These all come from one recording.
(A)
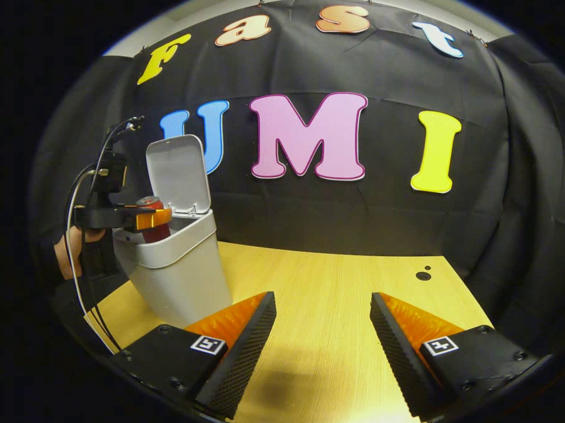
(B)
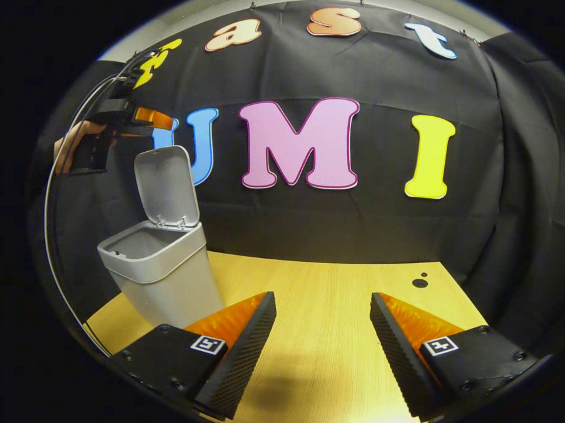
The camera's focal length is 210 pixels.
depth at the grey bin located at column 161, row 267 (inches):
10.3
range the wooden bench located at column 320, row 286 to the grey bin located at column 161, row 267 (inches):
19.6
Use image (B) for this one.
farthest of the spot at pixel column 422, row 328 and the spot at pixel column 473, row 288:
spot at pixel column 473, row 288
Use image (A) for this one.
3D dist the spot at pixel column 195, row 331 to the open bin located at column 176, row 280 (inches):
10.1
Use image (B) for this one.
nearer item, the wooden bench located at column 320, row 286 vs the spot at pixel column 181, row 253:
spot at pixel column 181, row 253
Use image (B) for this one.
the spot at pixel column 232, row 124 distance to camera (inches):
22.9
